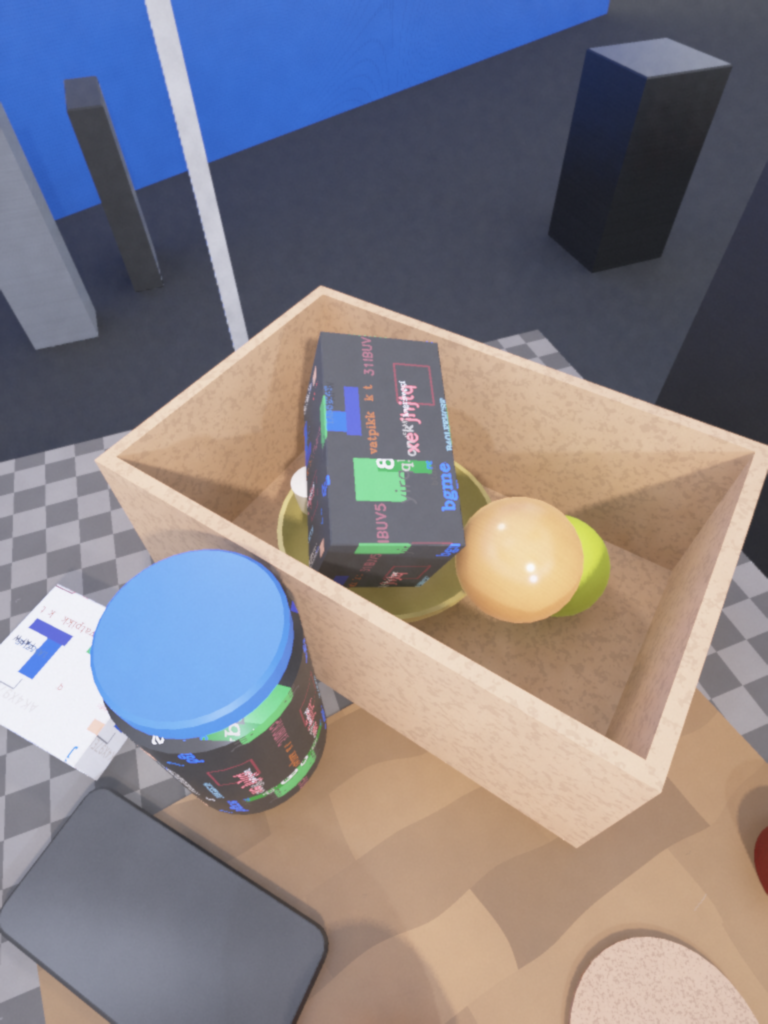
In this image, the depth of the box at 379,463 is roughly 29.8 centimeters.
The jar at 213,679 lies at roughly 21.6 centimeters from the camera.
The spot at 624,617 appears at a camera distance of 37.7 centimeters.
From the camera, the spot at 652,599 is more distant than the ball at 520,560 by 10.7 centimeters.
The spot at 660,570 is at a depth of 39.8 centimeters.
As the crow flies, the ball at 520,560 to the spot at 605,497 is 14.0 centimeters.
